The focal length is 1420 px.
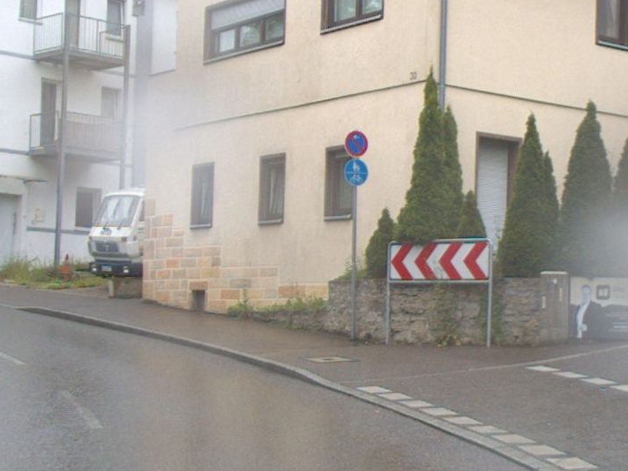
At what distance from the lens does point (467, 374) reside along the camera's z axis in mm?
16849

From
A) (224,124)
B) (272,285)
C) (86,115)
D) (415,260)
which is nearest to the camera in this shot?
(415,260)

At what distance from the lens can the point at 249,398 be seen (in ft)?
90.4

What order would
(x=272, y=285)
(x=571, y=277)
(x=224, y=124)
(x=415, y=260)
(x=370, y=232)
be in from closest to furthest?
1. (x=571, y=277)
2. (x=415, y=260)
3. (x=370, y=232)
4. (x=272, y=285)
5. (x=224, y=124)

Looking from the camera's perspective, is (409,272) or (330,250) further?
(330,250)

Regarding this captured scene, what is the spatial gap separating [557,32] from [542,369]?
31.4 feet

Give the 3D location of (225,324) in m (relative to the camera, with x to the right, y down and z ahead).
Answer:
(-1.54, 1.49, 25.45)

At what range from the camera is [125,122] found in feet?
133

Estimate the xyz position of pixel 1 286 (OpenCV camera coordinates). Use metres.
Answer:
(-7.61, 1.19, 36.08)

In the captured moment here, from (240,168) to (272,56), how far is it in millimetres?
2250

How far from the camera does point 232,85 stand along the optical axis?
94.0ft

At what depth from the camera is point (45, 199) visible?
4080 cm

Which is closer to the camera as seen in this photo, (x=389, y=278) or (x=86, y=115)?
(x=389, y=278)

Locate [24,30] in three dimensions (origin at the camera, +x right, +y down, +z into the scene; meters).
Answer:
(-7.94, -5.39, 40.59)

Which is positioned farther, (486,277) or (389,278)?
(389,278)

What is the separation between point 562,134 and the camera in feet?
82.1

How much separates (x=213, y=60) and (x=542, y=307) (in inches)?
441

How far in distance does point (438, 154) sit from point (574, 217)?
2.40 metres

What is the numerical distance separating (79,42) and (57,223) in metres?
5.03

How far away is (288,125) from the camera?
26.9m

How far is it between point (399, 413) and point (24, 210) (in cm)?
2806

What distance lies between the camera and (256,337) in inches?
881

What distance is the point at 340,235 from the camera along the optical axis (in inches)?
995
